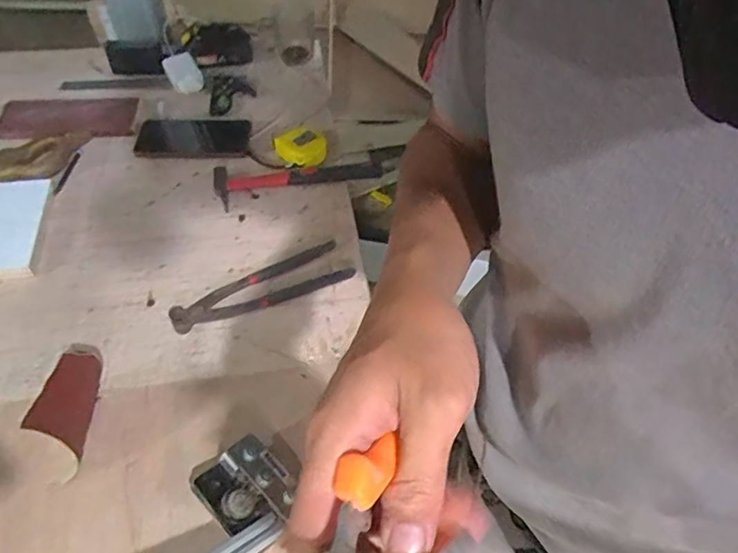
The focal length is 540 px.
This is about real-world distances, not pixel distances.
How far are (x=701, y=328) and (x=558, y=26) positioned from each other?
0.13 meters

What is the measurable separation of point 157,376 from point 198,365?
0.146 feet

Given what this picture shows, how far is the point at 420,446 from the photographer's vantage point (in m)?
0.21

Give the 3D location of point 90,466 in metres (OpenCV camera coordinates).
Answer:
(-0.272, 0.185, 0.531)

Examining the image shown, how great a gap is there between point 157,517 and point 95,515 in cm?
5.7

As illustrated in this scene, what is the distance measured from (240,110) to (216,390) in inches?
18.65

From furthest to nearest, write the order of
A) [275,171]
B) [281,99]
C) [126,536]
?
[281,99]
[275,171]
[126,536]

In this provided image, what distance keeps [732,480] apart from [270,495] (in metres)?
0.38

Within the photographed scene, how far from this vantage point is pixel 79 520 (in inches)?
19.88

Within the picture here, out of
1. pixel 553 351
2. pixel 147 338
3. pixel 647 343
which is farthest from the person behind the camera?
pixel 147 338

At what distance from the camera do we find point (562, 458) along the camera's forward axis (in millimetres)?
308

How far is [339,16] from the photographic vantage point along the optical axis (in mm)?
2178

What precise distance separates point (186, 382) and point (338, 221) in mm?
282

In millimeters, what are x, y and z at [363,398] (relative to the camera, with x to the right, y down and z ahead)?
(-2, 48, 214)

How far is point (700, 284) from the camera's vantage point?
206mm

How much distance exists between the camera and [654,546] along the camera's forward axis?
293 mm

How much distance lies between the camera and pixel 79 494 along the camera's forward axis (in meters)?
0.52

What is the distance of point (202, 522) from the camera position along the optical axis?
1.666 ft

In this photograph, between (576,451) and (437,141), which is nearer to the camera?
(576,451)

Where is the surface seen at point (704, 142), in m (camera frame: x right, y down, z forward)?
(0.114, -0.045, 0.185)

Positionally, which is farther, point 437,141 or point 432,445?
point 437,141

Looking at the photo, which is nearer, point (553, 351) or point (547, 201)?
point (547, 201)

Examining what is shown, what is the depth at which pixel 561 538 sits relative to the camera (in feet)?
1.07
